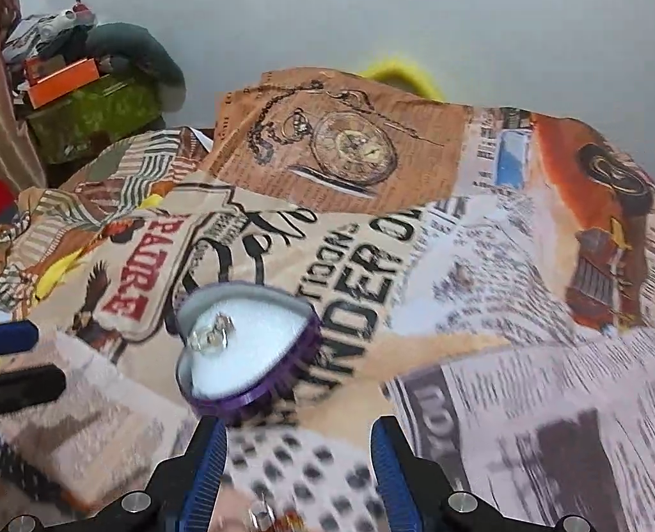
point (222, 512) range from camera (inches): 6.0
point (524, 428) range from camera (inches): 7.9
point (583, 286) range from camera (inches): 13.6
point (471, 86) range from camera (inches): 47.1
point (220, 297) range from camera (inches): 11.1
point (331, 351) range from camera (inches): 10.7
